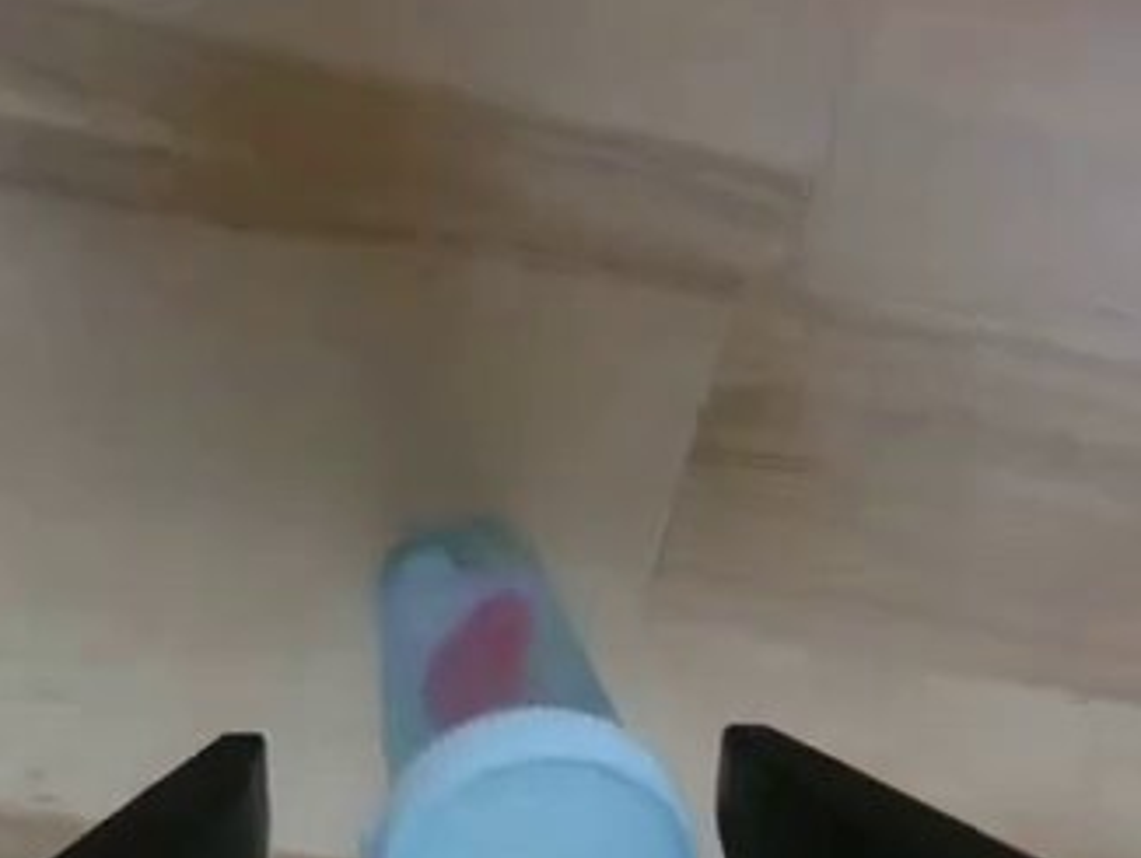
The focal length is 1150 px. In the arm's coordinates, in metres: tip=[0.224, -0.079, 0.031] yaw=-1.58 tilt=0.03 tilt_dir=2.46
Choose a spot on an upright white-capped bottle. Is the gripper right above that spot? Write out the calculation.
Upright white-capped bottle: at (509, 814)
Going straight down, the gripper lands at: (522, 793)
Offset right in the picture ≈ -0.002 m
Offset up in the picture ≈ 0.009 m
Picture right, in the arm's axes = (cos(yaw), sin(yaw)) = (cos(-1.58), sin(-1.58)) = (-0.009, -1.000)
Picture up, in the arm's axes = (-sin(yaw), cos(yaw)) = (1.000, -0.009)
Move = offset right · picture right + offset up · picture up = -0.002 · (-0.009, -1.000) + 0.009 · (1.000, -0.009) = (0.009, 0.002) m
Target = tip + move = (0.224, -0.079) + (0.009, 0.002) = (0.233, -0.077) m
Length of the move = √(0.009² + 0.002²) = 0.009 m
Lined up (within 0.02 m)? 0.009 < 0.02, so yes
